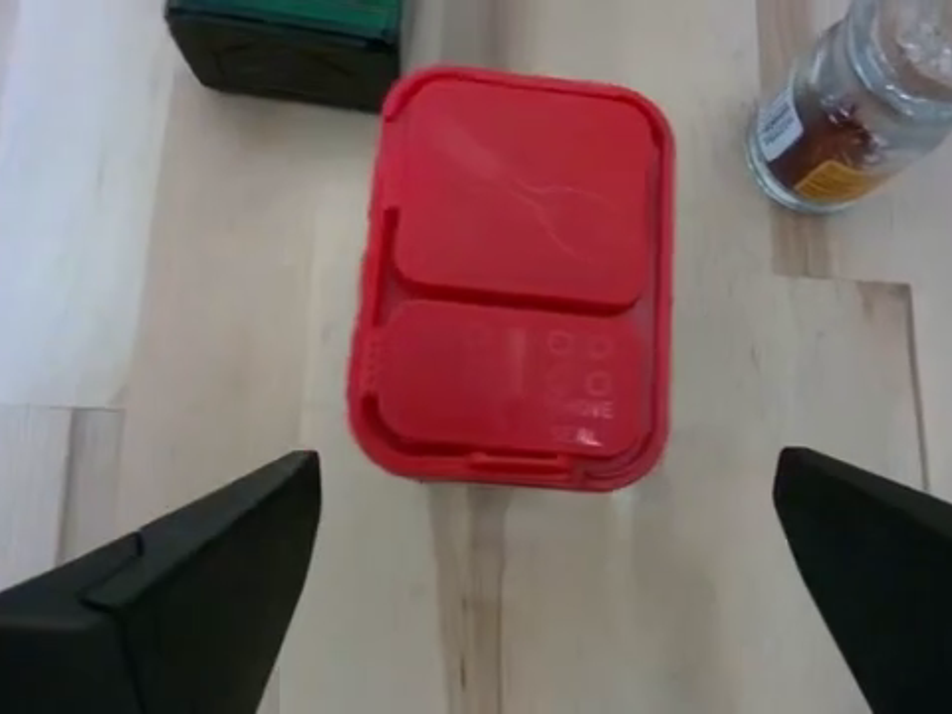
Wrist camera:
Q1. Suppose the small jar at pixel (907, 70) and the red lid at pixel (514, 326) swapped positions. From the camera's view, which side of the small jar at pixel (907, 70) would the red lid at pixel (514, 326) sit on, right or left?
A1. Right.

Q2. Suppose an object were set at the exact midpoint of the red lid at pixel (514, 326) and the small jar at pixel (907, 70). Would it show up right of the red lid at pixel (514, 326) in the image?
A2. Yes.

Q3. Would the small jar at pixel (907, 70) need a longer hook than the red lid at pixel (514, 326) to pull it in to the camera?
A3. Yes.

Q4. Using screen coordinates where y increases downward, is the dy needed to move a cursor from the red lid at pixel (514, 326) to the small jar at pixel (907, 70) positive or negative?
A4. Negative.

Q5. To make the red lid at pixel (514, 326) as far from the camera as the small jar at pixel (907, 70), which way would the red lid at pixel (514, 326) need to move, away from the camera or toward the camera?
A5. Away from the camera.

